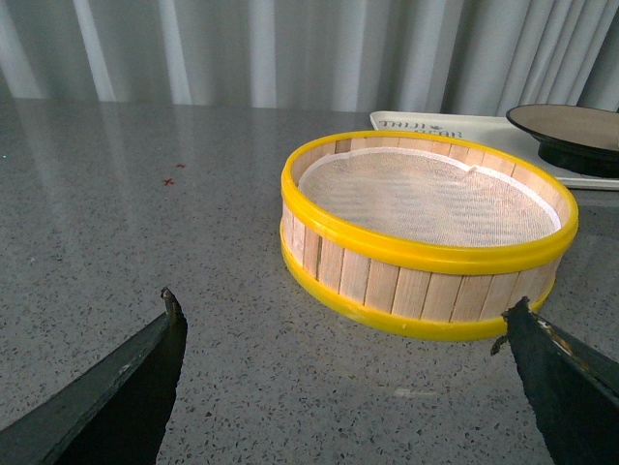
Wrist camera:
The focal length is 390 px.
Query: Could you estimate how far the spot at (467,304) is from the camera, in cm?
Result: ~22.6 centimetres.
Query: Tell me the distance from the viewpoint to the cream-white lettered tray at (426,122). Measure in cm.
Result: ~67.3 centimetres.
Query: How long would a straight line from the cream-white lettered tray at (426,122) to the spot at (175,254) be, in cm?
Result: ~52.6 centimetres.
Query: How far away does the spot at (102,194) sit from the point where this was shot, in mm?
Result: ~395 millimetres.
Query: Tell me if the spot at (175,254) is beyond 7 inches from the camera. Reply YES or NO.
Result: YES.
